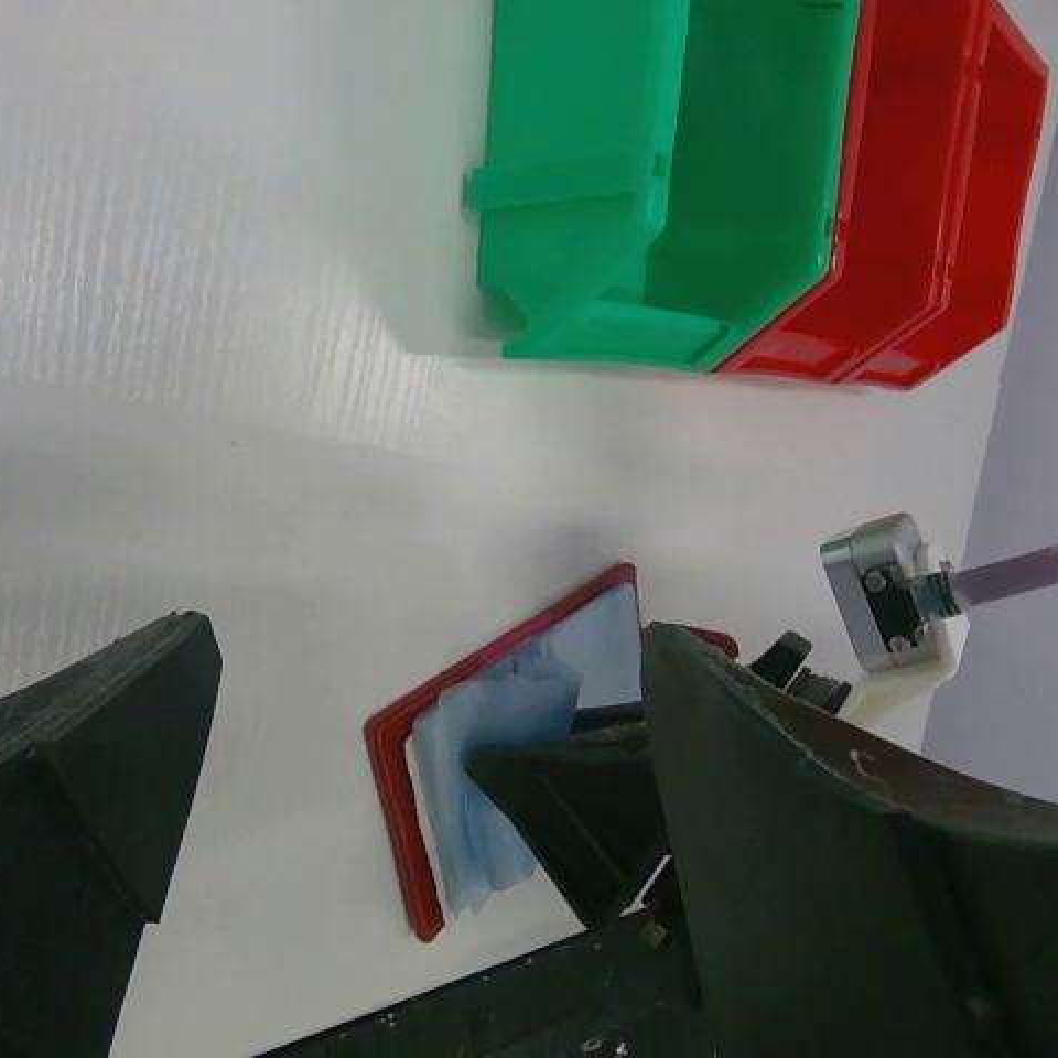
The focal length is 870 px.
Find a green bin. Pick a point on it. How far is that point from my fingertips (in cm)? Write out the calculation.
Where the fingertips would meet: pixel (426, 631), depth ≈ 15.0 cm
Green bin: pixel (655, 188), depth ≈ 24.7 cm
Forward = object depth − fingertip depth = 24.7 − 15.0 = 9.7 cm
Right of the fingertips ≈ 6.3 cm
Down from the fingertips ≈ -11.7 cm
Total distance = √(forward² + right² + down²) = √(9.7² + 6.3² + (-11.7)²) = 16.5 cm
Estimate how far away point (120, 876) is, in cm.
10.8
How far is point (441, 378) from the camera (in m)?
0.307
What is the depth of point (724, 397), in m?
0.442
